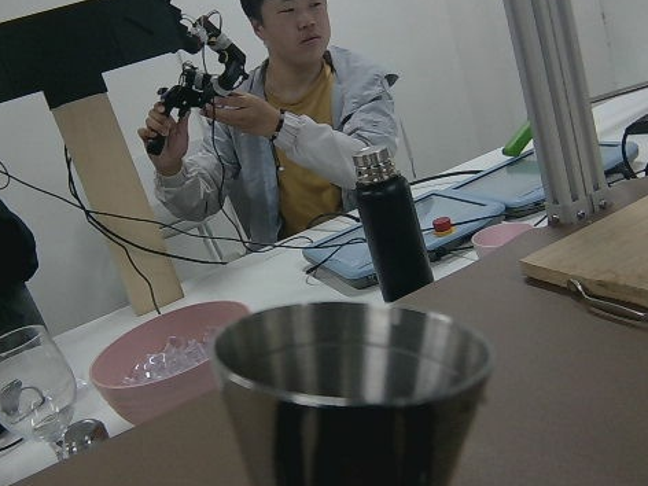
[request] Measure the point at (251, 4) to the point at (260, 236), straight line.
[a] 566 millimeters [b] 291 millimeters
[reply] a
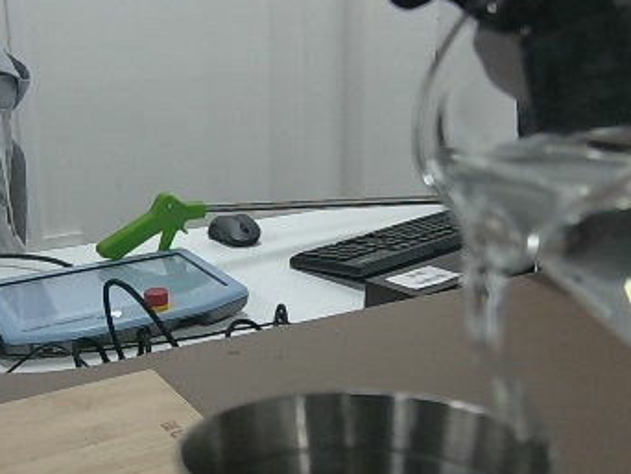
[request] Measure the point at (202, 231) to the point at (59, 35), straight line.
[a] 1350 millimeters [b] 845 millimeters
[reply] a
